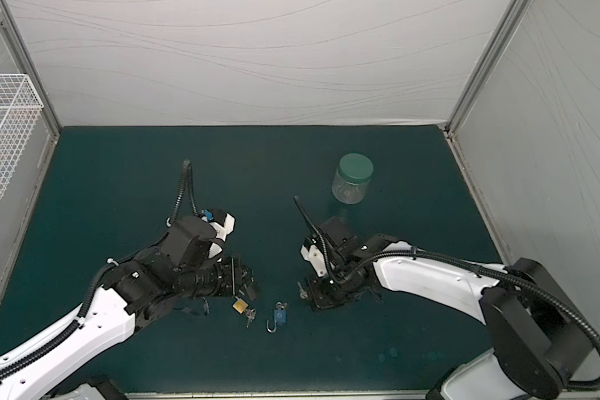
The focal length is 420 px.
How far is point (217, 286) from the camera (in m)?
0.674
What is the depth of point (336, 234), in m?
0.736
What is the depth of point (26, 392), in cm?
43.1
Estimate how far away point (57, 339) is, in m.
0.471
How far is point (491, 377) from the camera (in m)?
0.550
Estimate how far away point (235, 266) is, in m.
0.676
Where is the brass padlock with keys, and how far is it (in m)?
(239, 305), 0.890 m
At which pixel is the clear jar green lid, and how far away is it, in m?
(355, 170), 1.011 m
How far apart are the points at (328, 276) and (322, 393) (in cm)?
23.3
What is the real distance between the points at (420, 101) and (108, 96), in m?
0.891
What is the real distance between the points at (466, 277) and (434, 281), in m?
0.042
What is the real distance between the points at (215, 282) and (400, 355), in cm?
44.1
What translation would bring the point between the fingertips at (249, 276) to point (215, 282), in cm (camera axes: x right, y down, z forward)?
-5.7, -1.7, -10.0
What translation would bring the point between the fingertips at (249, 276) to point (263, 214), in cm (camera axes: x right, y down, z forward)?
2.5, -11.6, -1.9
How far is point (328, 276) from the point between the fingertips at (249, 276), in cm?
14.8
